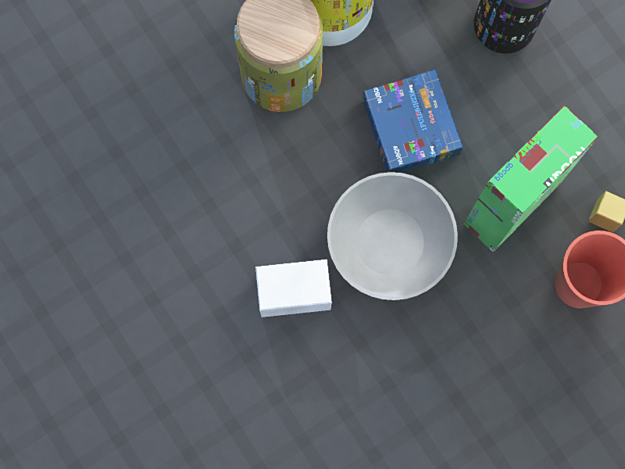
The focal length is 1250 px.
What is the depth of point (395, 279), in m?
1.203
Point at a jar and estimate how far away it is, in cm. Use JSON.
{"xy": [280, 52], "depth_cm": 110.8}
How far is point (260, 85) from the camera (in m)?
1.171
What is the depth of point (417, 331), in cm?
120.0
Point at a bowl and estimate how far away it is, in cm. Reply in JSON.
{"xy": [392, 236], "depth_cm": 121.5}
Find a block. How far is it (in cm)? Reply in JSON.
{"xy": [608, 212], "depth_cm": 118.6}
